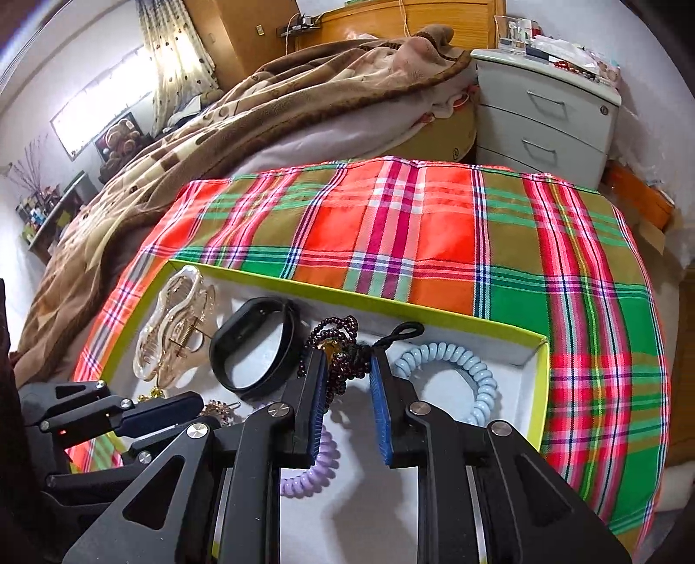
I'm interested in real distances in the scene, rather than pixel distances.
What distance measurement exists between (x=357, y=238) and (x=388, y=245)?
0.076 ft

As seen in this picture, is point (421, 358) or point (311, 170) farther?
point (311, 170)

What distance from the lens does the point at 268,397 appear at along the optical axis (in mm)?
139

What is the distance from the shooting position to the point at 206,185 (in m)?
0.318

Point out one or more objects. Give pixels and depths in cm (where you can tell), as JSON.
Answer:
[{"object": "light blue coil tie", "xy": [474, 369]}, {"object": "plaid cloth", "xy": [413, 234], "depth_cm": 18.4}, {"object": "dark bead bracelet", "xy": [335, 330]}]

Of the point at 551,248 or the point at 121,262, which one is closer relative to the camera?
the point at 551,248

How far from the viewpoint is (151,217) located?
14.68 inches

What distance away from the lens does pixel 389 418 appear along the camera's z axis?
7.6cm

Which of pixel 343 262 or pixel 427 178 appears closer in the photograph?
pixel 343 262

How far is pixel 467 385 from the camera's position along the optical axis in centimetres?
12.1

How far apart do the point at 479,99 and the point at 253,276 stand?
0.761 meters

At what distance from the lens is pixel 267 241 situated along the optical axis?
8.33 inches

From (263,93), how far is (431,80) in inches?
24.18

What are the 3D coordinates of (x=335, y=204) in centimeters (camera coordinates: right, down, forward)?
(-0.8, -7.2, 21.4)

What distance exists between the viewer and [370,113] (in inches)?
17.36

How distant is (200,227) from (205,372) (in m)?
0.184

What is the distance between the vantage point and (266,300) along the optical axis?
161mm

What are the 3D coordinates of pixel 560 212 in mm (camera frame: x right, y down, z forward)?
(184, -67, 166)
